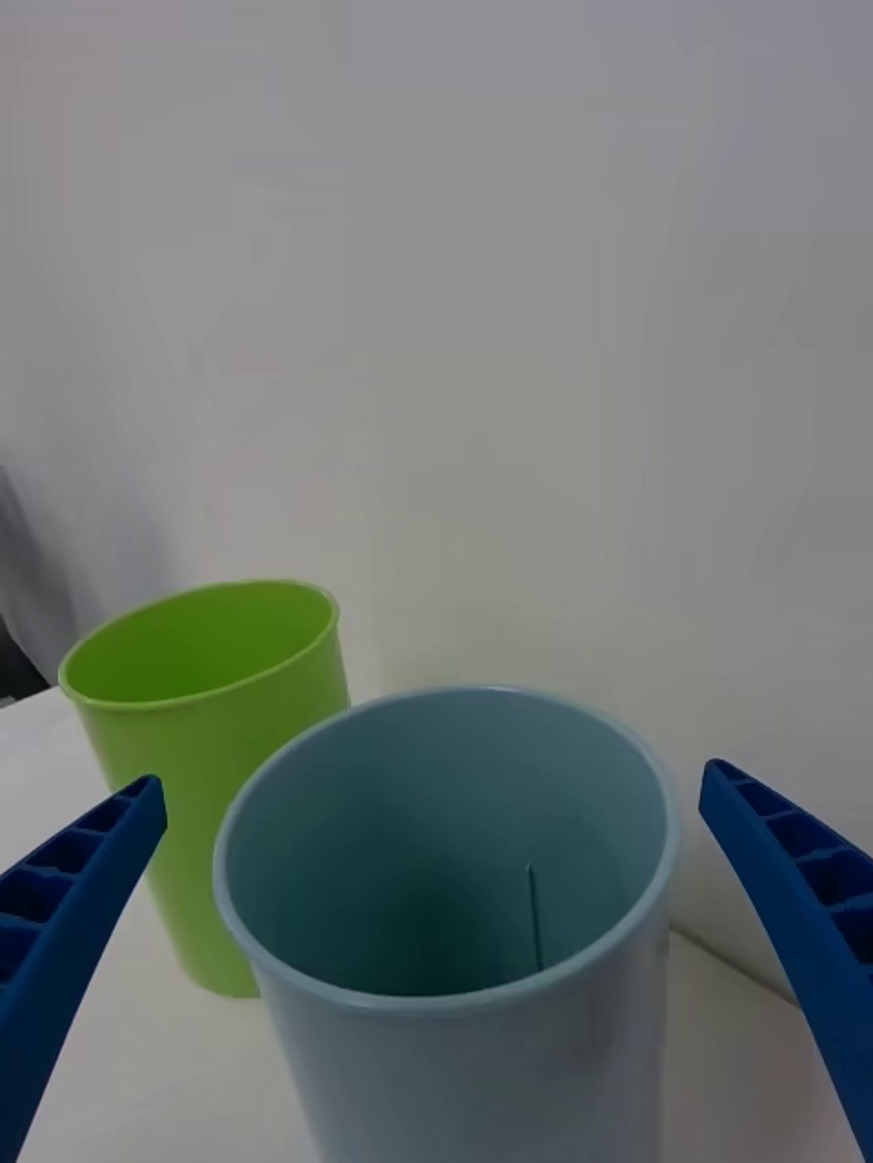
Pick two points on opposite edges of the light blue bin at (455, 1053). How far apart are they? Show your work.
Real size ≈ 13.6 cm
Edge pixels: (226, 925), (666, 925)
Size in the image = 666 − 226 = 440 px
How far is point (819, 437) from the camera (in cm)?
29.0
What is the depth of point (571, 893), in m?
0.331
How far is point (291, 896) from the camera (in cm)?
29.9
